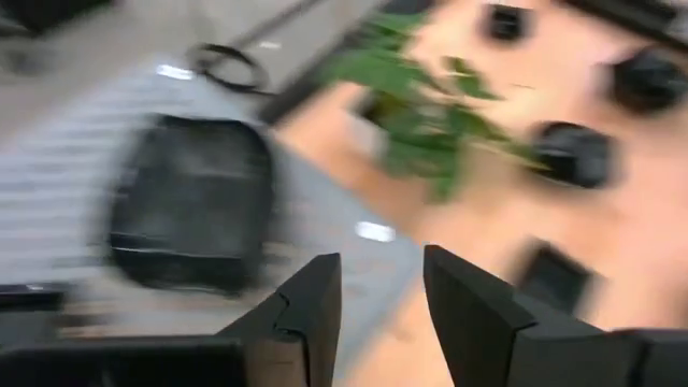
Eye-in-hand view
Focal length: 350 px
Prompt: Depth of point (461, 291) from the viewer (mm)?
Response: 77 mm.

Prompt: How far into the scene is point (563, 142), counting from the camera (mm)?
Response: 357 mm.

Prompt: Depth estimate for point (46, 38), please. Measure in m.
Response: 1.695 m.

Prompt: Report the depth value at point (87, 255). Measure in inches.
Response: 6.7 in.

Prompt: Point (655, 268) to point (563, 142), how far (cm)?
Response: 14.3 cm.

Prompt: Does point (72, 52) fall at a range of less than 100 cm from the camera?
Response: No.

